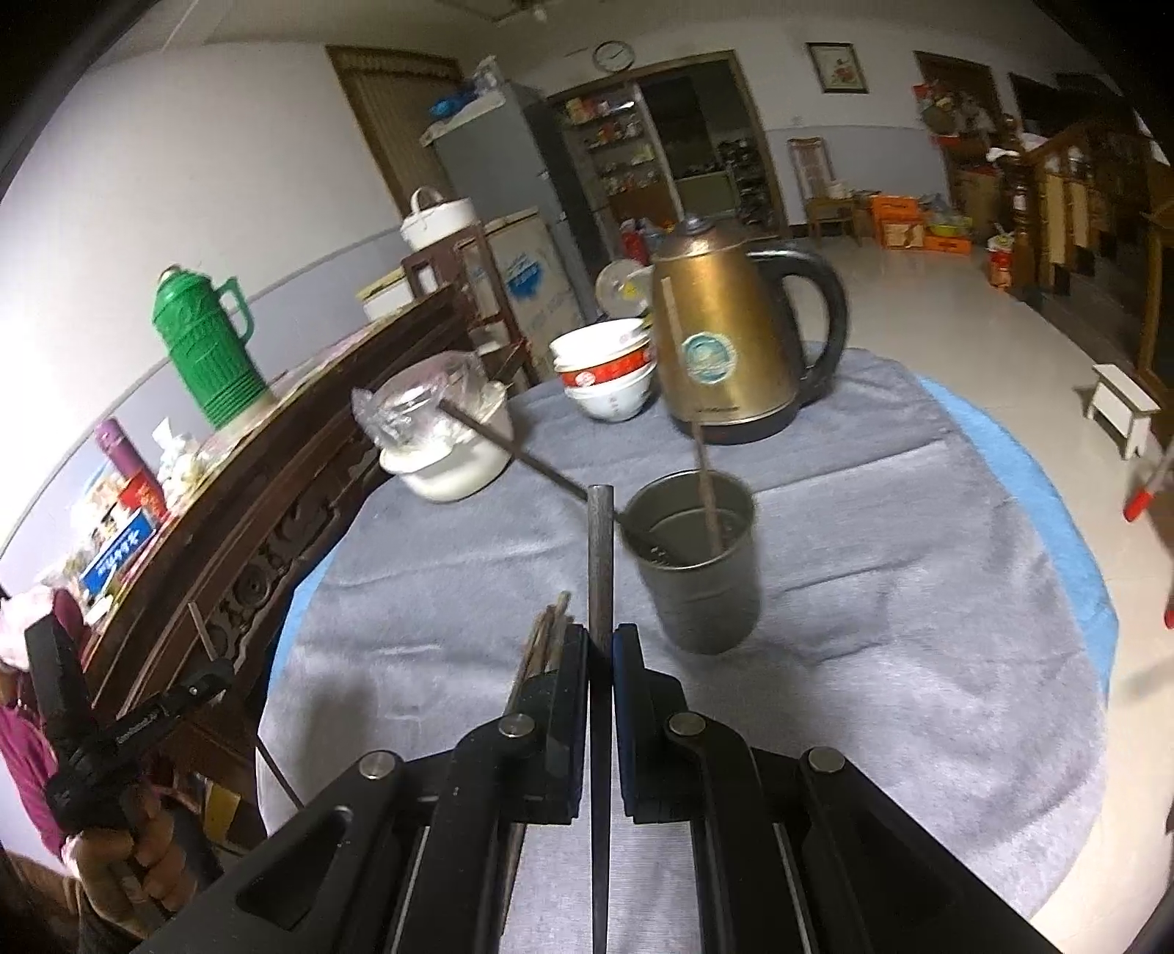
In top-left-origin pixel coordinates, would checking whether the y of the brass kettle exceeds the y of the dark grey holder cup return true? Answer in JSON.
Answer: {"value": "no"}
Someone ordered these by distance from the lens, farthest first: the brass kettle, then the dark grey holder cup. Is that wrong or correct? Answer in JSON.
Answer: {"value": "correct"}
